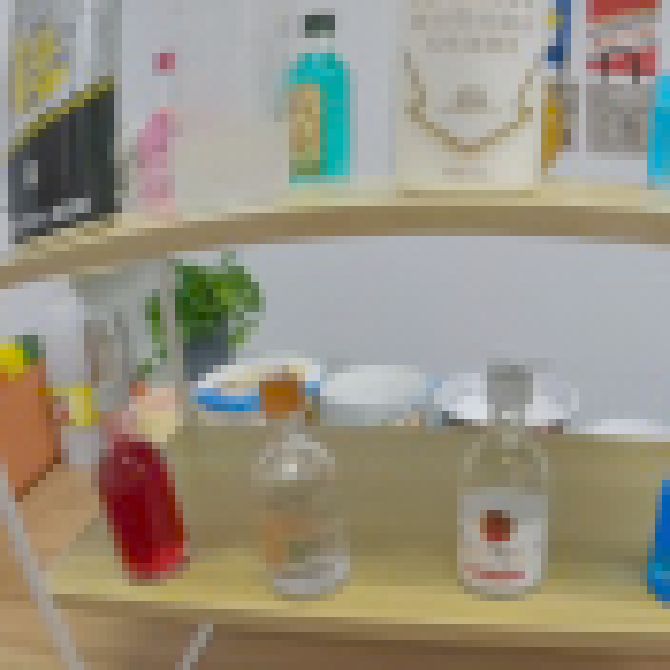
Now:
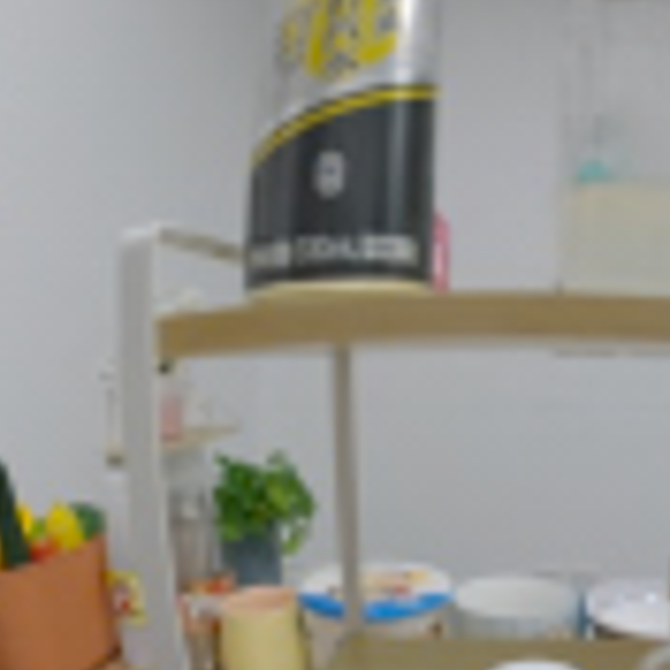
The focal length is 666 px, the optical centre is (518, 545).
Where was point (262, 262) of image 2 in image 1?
[11, 230]
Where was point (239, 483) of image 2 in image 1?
[193, 285]
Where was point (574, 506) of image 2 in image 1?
[530, 292]
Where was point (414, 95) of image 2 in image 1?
[82, 100]
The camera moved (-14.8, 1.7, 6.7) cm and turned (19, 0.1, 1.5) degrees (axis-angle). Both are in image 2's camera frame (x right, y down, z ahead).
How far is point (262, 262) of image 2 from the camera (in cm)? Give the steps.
In image 1: (11, 230)
Lens distortion: too large to triangulate
Depth by eye ~ 15.5 cm
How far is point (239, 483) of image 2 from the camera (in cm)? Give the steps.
In image 1: (193, 285)
Lens distortion: too large to triangulate
Depth by eye ~ 132.1 cm
